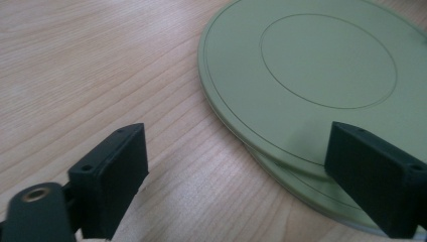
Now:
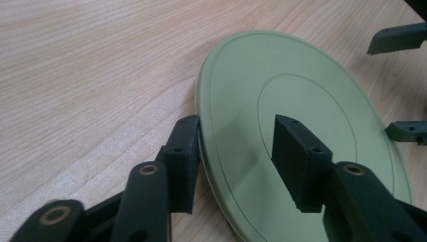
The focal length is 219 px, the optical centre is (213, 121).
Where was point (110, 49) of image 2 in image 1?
[144, 21]
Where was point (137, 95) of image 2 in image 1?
[162, 46]
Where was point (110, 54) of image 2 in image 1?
[144, 24]
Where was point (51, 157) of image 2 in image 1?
[99, 85]
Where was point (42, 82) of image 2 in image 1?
[99, 43]
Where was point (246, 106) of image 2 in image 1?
[254, 40]
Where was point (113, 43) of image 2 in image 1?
[147, 17]
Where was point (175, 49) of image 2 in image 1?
[195, 15]
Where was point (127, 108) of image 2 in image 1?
[154, 54]
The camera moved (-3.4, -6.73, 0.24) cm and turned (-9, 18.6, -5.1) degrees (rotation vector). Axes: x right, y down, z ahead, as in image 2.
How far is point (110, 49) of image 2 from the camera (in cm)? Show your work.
Same point in image 1: (144, 21)
Lens distortion: small
Corrected for the turn = (144, 21) rotated by (9, -18.6, 5.1) degrees = (55, -60)
Shift in y = -60 − 49 = -109 px
Pixels from centre = -60 − 121 = -181 px
Depth = (focal length × move down − pixels from centre × move ahead) / shift = (219 × (-6.73) − (-181) × 0.24) / (-109) = (-1473.87 − (-43.44)) / (-109) = -1430.43 / (-109) = 13.1 cm
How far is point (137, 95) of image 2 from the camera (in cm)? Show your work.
Same point in image 1: (162, 46)
Lens distortion: small
Corrected for the turn = (162, 46) rotated by (9, -18.6, 5.1) degrees = (80, -19)
Shift in y = -19 − 95 = -114 px
Pixels from centre = -19 − 121 = -140 px
Depth = (focal length × move down − pixels from centre × move ahead) / shift = (219 × (-6.73) − (-140) × 0.24) / (-114) = (-1473.87 − (-33.6)) / (-114) = -1440.27 / (-114) = 12.6 cm
